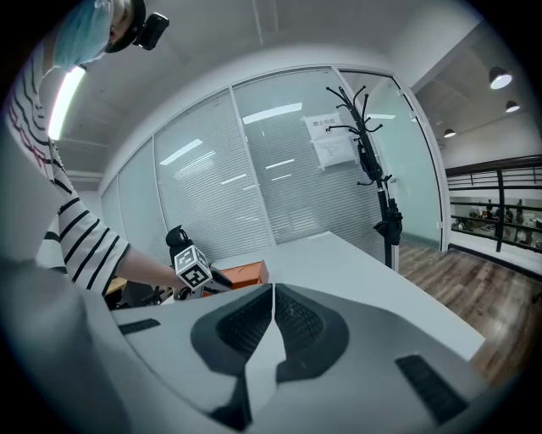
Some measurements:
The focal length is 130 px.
[request] Camera-to-surface at column 344, row 135 range in metres?
[reply] 0.893 m
[request] Identify the one closer to the camera: the surface at column 295, row 280 or the surface at column 302, row 208.
[reply] The surface at column 295, row 280
[request] Let me know the depth of the surface at column 356, row 232. Measure in metres.
[reply] 0.978 m
[request] farther from camera: the surface at column 271, row 331 or the surface at column 270, row 226?
[reply] The surface at column 270, row 226
